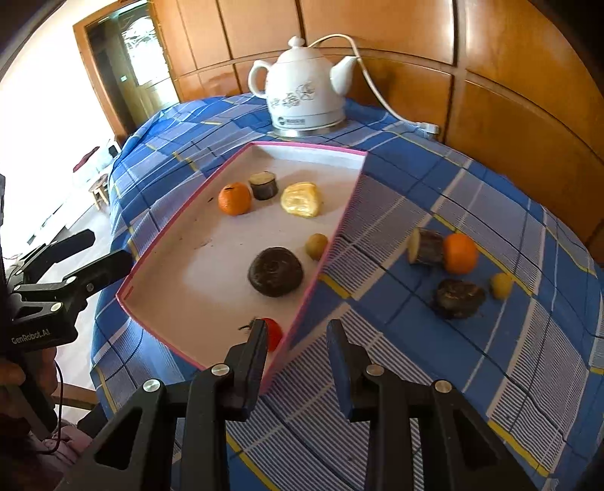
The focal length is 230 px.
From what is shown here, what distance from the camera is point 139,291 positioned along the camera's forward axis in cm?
22.0

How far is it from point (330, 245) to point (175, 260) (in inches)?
7.13

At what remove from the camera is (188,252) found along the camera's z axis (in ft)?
0.831

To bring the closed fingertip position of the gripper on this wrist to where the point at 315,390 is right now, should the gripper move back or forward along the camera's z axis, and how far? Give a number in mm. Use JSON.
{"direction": "forward", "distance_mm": 30}

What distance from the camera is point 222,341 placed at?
0.617ft

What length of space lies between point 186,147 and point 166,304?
388mm

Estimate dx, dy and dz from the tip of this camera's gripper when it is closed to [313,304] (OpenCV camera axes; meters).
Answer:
(0.013, -0.001, 0.073)

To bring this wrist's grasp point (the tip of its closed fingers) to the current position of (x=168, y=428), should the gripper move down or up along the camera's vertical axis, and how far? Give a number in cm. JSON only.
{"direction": "down", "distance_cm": 1.8}

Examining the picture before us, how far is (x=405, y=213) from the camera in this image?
0.823 feet

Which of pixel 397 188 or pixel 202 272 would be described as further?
pixel 397 188

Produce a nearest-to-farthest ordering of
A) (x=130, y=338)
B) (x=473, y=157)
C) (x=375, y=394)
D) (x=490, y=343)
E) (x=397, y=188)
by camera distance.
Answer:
(x=375, y=394)
(x=490, y=343)
(x=130, y=338)
(x=397, y=188)
(x=473, y=157)

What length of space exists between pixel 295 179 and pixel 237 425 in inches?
11.49

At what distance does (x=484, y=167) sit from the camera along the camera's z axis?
289mm

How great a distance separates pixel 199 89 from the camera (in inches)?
35.59

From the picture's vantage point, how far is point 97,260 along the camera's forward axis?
10.6 cm

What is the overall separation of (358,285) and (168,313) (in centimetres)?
19.0

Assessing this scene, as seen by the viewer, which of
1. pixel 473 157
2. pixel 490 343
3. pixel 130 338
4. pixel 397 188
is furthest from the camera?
pixel 473 157

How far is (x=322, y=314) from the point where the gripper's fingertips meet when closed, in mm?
70

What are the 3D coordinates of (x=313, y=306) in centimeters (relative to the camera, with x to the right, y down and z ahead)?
(1.4, 3.7, 20.0)

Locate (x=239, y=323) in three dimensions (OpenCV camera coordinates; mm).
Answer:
(-51, 52, 196)

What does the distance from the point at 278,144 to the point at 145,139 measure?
689mm

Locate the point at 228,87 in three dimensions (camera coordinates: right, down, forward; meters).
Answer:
(-0.294, -0.753, 0.744)

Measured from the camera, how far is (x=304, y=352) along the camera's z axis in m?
0.178

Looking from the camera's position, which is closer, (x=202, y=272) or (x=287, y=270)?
(x=287, y=270)

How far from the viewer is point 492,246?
20.9 cm

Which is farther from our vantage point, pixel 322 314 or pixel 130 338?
pixel 130 338

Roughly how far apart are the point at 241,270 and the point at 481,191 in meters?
0.361
